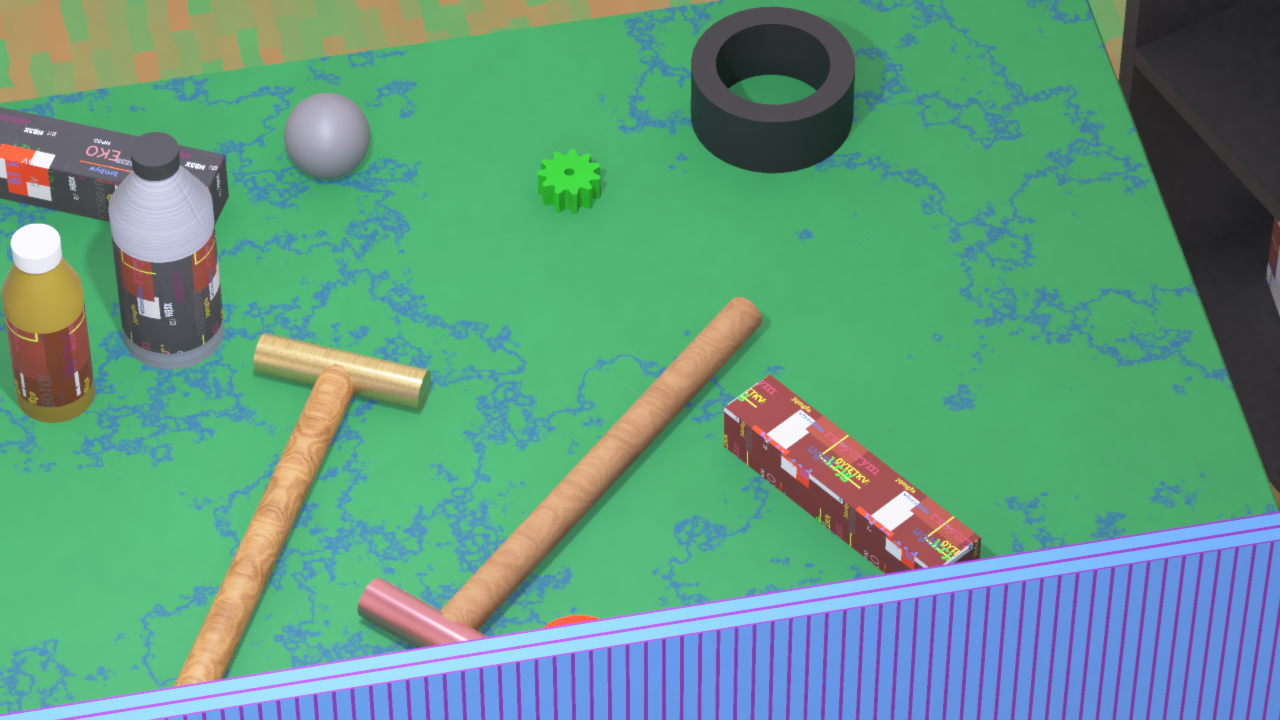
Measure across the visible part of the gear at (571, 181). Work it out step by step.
Real span ≈ 4.1 cm
Endpoints: (538, 181), (600, 181)
Apparent span = 600 − 538 = 62 px
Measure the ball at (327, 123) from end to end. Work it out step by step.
Real span ≈ 5.6 cm
Endpoints: (327, 93), (327, 178)
Apparent span = 178 − 93 = 85 px
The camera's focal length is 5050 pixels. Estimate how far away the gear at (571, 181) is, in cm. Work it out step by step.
Depth = focal length × real span / apparent span = 5050 × 4.1 / 62 = 334.0 cm
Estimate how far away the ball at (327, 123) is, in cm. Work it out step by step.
Depth = focal length × real span / apparent span = 5050 × 5.6 / 85 = 332.7 cm
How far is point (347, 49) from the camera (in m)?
4.579
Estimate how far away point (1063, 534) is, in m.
3.128
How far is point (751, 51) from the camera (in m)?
3.379
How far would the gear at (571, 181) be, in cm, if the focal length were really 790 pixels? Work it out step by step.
Depth = focal length × real span / apparent span = 790 × 4.1 / 62 = 52.2 cm
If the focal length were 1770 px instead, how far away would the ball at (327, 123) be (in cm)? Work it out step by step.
Depth = focal length × real span / apparent span = 1770 × 5.6 / 85 = 116.6 cm
